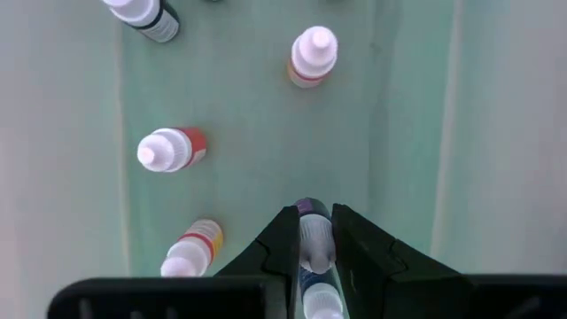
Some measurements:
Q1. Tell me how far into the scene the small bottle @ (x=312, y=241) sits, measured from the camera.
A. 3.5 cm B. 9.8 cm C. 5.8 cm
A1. B

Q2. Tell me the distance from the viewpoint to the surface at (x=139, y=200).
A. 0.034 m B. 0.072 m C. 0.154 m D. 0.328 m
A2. C

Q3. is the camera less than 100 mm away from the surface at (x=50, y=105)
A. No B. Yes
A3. A

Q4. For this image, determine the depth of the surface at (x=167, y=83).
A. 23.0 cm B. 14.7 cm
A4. B

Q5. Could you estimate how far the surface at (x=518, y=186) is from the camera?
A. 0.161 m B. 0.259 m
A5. A

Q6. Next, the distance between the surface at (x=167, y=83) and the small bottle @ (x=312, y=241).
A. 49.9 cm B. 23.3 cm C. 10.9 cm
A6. C

